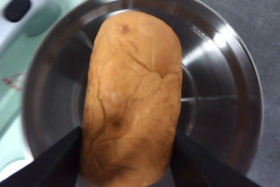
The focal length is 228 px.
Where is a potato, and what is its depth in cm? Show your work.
Location: (132, 100)
Endpoints: (85, 97), (180, 108)
Size in pixels = √((180 − 85)² + (108 − 97)²) = 96 px
Physical size ≈ 4.4 cm
Depth = focal length × physical size / size in pixels = 228 × 4.4 / 96 = 10.5 cm
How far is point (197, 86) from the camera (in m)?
0.185
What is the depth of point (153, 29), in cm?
10.5
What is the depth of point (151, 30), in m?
0.105
